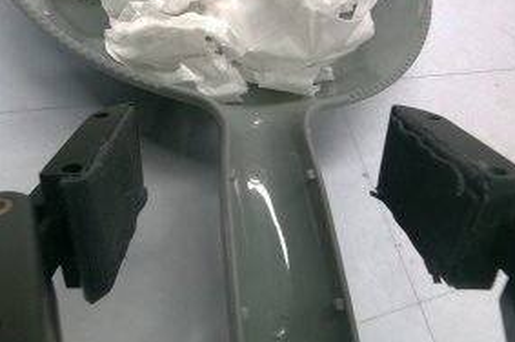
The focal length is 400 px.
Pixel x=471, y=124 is 0 cm above the tabletop.
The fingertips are 3 cm off the tabletop.
